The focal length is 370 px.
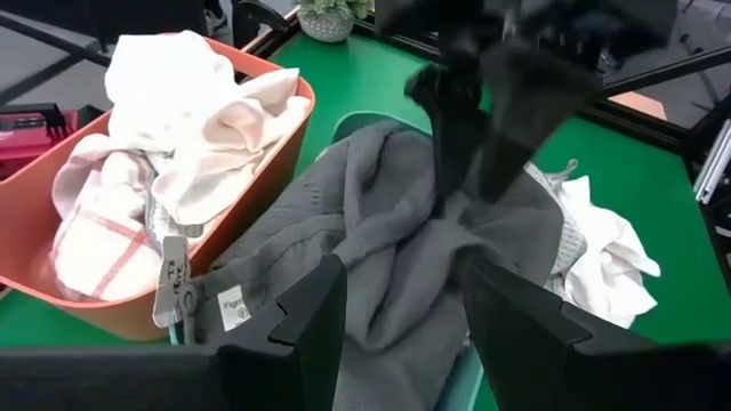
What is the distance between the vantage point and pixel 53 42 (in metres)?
1.85

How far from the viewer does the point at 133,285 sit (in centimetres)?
25.6

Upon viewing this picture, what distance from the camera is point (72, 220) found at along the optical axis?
284 millimetres

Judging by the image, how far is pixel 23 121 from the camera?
95.9 cm

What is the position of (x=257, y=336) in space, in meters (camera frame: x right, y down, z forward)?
(-0.018, 0.021, 0.061)

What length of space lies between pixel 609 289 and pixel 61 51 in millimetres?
2444

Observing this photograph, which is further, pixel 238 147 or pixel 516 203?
pixel 238 147

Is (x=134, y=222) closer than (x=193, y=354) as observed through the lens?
No

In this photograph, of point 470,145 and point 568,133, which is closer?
point 470,145

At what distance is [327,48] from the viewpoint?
645 millimetres

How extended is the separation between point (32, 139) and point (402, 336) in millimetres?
1180

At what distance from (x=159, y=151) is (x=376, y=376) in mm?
260

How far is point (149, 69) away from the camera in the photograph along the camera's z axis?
0.32 meters

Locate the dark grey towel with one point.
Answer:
[377, 251]

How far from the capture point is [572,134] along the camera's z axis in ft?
2.06

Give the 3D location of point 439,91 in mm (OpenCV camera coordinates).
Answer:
(50, -83, 262)

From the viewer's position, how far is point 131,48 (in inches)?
13.03

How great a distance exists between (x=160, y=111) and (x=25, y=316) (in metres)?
0.20
